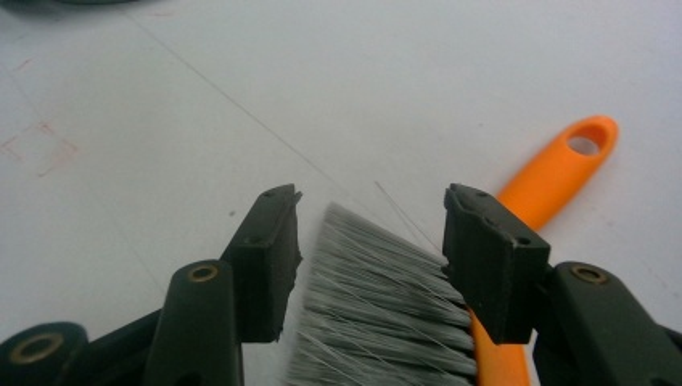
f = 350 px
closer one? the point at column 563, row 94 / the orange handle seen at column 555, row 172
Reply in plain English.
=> From the camera's viewpoint, the closer of the point at column 563, row 94 and the orange handle seen at column 555, row 172 is the orange handle seen at column 555, row 172.
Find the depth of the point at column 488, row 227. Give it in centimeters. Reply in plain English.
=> The camera sees the point at column 488, row 227 at a depth of 8 centimeters.
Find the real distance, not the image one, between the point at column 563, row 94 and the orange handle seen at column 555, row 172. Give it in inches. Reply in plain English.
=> Taking depth into account, the point at column 563, row 94 and the orange handle seen at column 555, row 172 are 3 inches apart.
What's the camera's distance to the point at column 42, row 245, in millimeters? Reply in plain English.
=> The camera sees the point at column 42, row 245 at a depth of 167 millimeters.
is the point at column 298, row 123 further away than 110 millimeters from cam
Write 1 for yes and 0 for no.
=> 1
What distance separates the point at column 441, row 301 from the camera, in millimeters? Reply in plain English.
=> The point at column 441, row 301 appears at a camera distance of 143 millimeters.
